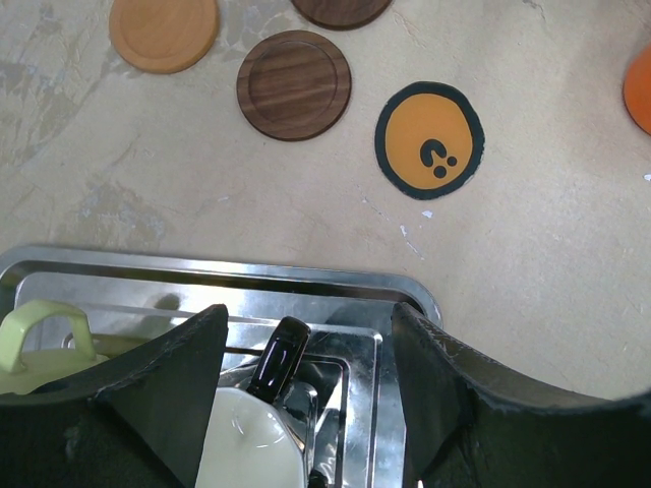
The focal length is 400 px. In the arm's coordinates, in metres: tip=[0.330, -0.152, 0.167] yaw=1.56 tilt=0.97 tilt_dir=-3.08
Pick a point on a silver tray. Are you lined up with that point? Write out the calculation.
Silver tray: at (132, 295)
Spot straight below the gripper: (339, 307)
Error right in the image ≈ -0.159 m
Error up in the image ≈ 0.008 m
Image right, in the arm's axes = (cos(yaw), sin(yaw)) = (cos(1.56), sin(1.56)) = (0.011, 1.000)
Image up, in the arm's axes = (-sin(yaw), cos(yaw)) = (-1.000, 0.011)
Move = error right × image right + error up × image up = -0.159 × (0.011, 1.000) + 0.008 × (-1.000, 0.011) = (-0.010, -0.159) m
Goal = tip + move = (0.330, -0.152) + (-0.010, -0.159) = (0.320, -0.311) m
Length of the move = √((-0.010)² + (-0.159)²) = 0.159 m
Lined up (within 0.02 m)? 0.159 ≥ 0.02, so no
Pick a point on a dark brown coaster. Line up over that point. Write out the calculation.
Dark brown coaster: at (331, 14)
Spot straight below the gripper: (339, 307)
Error right in the image ≈ -0.004 m
Error up in the image ≈ 0.228 m
Image right, in the arm's axes = (cos(yaw), sin(yaw)) = (cos(1.56), sin(1.56)) = (0.011, 1.000)
Image up, in the arm's axes = (-sin(yaw), cos(yaw)) = (-1.000, 0.011)
Move = error right × image right + error up × image up = -0.004 × (0.011, 1.000) + 0.228 × (-1.000, 0.011) = (-0.228, -0.001) m
Goal = tip + move = (0.330, -0.152) + (-0.228, -0.001) = (0.102, -0.153) m
Length of the move = √((-0.228)² + (-0.001)²) = 0.228 m
Lined up before moving (within 0.02 m)? 0.228 ≥ 0.02, so no
